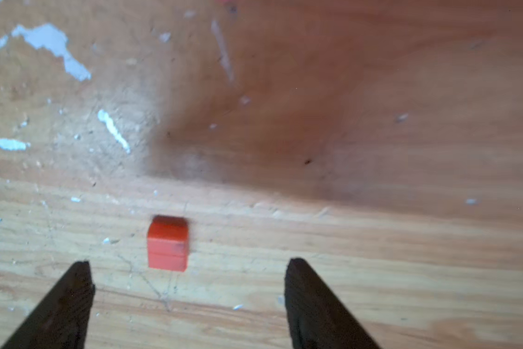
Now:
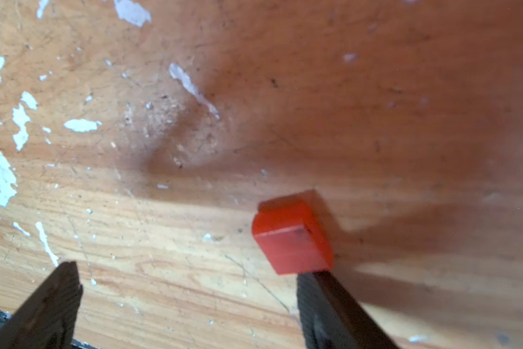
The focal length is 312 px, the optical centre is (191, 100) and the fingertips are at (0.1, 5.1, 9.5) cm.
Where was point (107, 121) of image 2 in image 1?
[37, 143]
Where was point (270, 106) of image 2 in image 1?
[165, 148]
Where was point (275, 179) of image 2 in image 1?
[162, 197]
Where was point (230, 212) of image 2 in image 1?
[127, 221]
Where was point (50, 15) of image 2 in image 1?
[3, 54]
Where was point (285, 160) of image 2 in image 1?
[171, 185]
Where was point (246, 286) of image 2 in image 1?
[131, 279]
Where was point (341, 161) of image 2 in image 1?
[203, 187]
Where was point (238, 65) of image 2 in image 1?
[148, 119]
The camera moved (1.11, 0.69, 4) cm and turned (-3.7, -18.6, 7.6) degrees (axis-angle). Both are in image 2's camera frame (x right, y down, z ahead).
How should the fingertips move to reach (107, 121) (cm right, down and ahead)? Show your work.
Same point in image 1: (37, 143)
Lens distortion: small
Without the rotation = (37, 143) rotated by (3.7, 18.6, -7.6) degrees = (154, 131)
Shift in x = 154 − 107 = 47 px
Pixels from centre = 154 − 191 = -37 px
Depth = (focal length × move right − pixels from centre × move ahead) ÷ shift = (312 × 1.11 − (-37) × 4) ÷ 47 = (346.32 − (-148)) ÷ 47 = 494.32 ÷ 47 = 10.5 cm
Right of the camera = (x − centre x) × depth ÷ focal length = (107 − 191) × 10.5 ÷ 312 = -2.8 cm
Down from the camera = (y − centre y) × depth ÷ focal length = (121 − 100) × 10.5 ÷ 312 = 0.7 cm
Offset = (right, down, depth) − fingertips = (-2.8, 0.7, 10.5) − (0.1, 5.1, 9.5) = (-2.9, -4.4, 1.0) cm
Between the fingers? no
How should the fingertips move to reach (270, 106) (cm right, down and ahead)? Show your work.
Same point in image 1: (165, 148)
Lens distortion: small, but non-square pixels can throw off triangulation
Estimated depth ≈ 8.1 cm
Right of the camera = (x − centre x) × depth ÷ focal length = (270 − 191) × 8.1 ÷ 312 = 2.1 cm
Down from the camera = (y − centre y) × depth ÷ focal length = (106 − 100) × 8.1 ÷ 312 = 0.2 cm
Offset = (right, down, depth) − fingertips = (2.1, 0.2, 8.1) − (0.1, 5.1, 9.5) = (2.0, -4.9, -1.4) cm
Between the fingers? no
